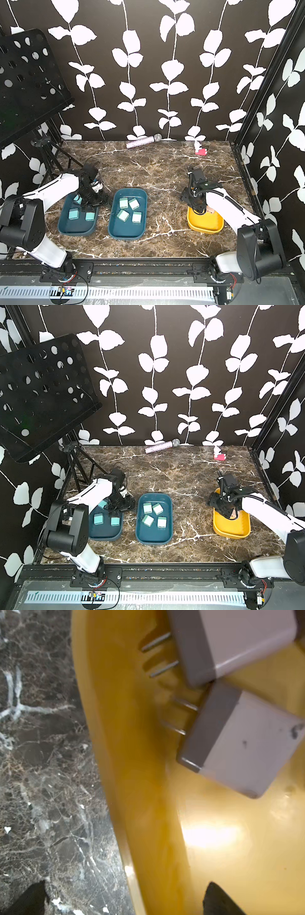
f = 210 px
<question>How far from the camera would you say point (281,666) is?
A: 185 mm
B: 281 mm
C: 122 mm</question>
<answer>C</answer>
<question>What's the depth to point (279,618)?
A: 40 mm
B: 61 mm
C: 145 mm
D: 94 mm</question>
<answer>D</answer>
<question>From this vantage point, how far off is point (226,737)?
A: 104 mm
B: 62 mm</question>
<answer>A</answer>
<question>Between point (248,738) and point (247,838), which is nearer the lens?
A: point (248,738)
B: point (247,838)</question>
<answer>A</answer>
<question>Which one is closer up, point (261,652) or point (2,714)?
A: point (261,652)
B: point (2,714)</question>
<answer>A</answer>
